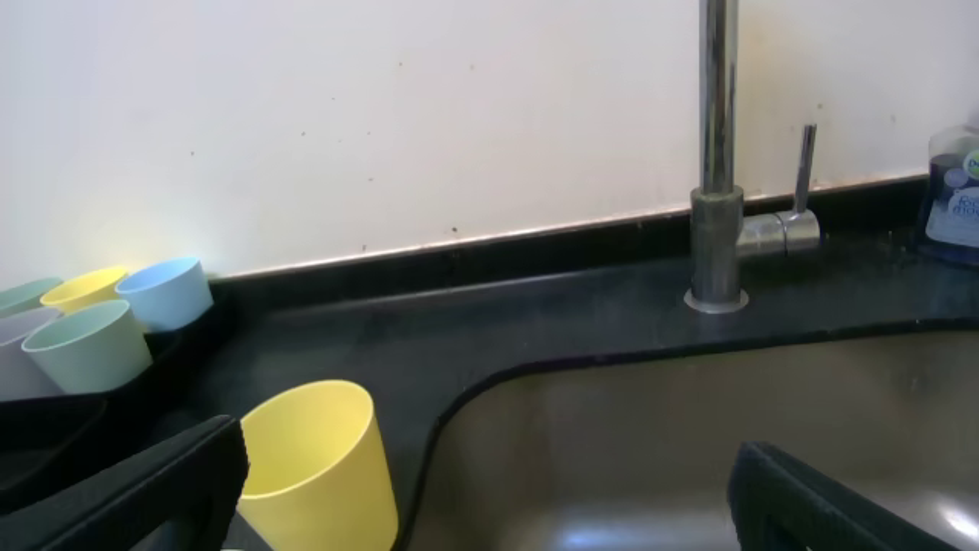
How far is the faucet at pixel (716, 169) from the end effector fingertips? In centimetres, please.
33.8 cm.
